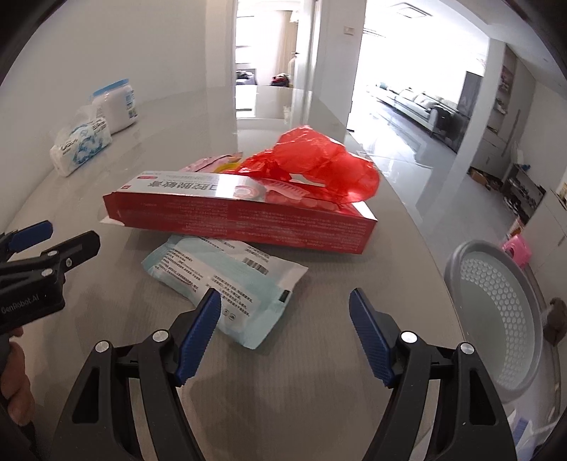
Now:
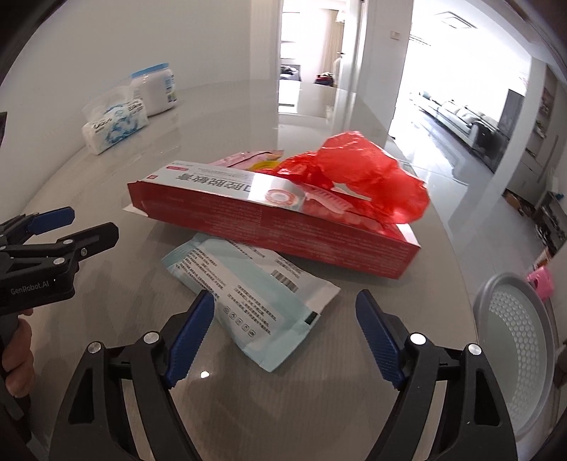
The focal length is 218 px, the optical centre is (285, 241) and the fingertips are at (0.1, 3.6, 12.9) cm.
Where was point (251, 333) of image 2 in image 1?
[231, 317]
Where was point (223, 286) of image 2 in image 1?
[200, 277]
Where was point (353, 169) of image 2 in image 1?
[305, 158]
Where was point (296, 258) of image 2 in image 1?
[264, 245]
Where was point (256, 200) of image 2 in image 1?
[221, 196]
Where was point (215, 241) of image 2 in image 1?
[188, 240]
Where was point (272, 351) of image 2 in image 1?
[253, 331]
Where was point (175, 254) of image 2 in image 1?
[153, 256]
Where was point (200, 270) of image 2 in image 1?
[178, 267]
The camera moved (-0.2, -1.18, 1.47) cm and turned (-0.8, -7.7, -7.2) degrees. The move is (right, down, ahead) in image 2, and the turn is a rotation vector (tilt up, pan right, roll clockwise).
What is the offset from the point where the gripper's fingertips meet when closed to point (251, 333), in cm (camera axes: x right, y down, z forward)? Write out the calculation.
In image 1: (231, 317)
Lens distortion: small
With the camera's turn undone = (231, 317) rotated by (0.8, 7.7, 7.2) degrees = (253, 306)
Disparity in y = 306 - 333 = -27 px
Pixels from centre = 306 - 241 = 65 px
Depth = (focal length · move down - pixels from centre · move ahead) / disparity = (218 · (-1.18) - 65 · 1.47) / (-27) = (-257.24 - 95.55) / (-27) = -352.79 / (-27) = 13.1 cm
Right of the camera ≈ -2.2 cm
Down from the camera ≈ 5.9 cm
Offset = (right, down, depth) - fingertips = (-2.2, 5.9, 13.1) - (0.1, 3.6, 12.9) = (-2.3, 2.3, 0.2) cm
Between the fingers? no
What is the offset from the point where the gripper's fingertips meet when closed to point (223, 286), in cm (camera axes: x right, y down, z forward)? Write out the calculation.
In image 1: (200, 277)
Lens distortion: small
With the camera's turn undone = (200, 277) rotated by (0.8, 7.7, 7.2) degrees = (229, 264)
Disparity in y = 264 - 286 = -22 px
Pixels from centre = 264 - 241 = 23 px
Depth = (focal length · move down - pixels from centre · move ahead) / disparity = (218 · (-1.18) - 23 · 1.47) / (-22) = (-257.24 - 33.81) / (-22) = -291.05 / (-22) = 13.2 cm
Right of the camera ≈ -3.9 cm
Down from the camera ≈ 2.8 cm
Offset = (right, down, depth) - fingertips = (-3.9, 2.8, 13.2) - (0.1, 3.6, 12.9) = (-4.0, -0.8, 0.3) cm
Between the fingers? maybe
